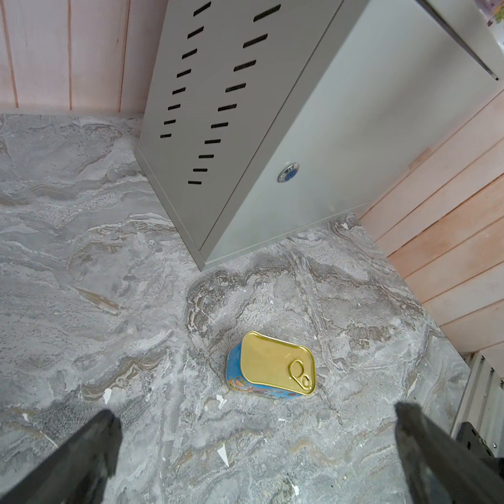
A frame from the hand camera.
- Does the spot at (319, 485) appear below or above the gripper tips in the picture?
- below
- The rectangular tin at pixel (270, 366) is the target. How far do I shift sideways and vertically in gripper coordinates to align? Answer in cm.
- 2.0 cm to the right, 15.8 cm down
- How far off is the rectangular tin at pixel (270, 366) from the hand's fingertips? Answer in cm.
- 23.7 cm
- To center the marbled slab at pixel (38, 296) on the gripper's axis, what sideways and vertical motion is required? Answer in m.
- 0.218 m to the left, 0.073 m down
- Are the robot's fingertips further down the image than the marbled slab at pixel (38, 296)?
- yes
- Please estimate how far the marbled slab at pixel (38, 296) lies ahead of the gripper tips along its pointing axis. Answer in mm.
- 183 mm
